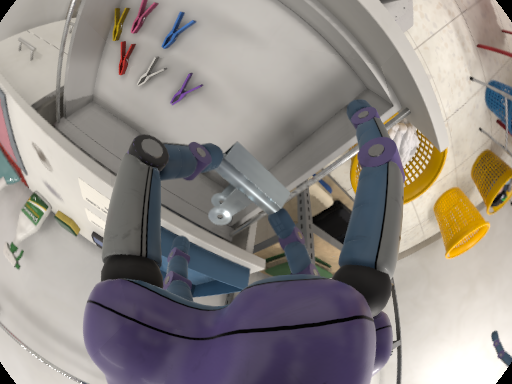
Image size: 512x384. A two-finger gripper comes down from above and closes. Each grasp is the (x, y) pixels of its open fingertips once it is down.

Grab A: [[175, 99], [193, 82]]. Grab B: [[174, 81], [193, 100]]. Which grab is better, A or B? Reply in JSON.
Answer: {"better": "B", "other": "finger_hits_object"}

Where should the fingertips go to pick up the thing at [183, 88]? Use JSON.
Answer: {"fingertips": [[177, 83], [191, 99]]}

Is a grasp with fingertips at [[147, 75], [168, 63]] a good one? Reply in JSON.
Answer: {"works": false, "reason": "finger_hits_object"}

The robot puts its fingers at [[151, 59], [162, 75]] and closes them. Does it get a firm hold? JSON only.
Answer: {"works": true}

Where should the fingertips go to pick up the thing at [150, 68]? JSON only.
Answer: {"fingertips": [[145, 66], [156, 81]]}

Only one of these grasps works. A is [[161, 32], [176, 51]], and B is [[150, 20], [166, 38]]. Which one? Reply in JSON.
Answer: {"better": "A", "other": "finger_hits_object"}

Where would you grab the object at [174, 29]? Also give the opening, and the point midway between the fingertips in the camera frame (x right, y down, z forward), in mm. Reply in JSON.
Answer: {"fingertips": [[170, 23], [184, 39]], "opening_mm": 47, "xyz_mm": [-139, -283, 217]}

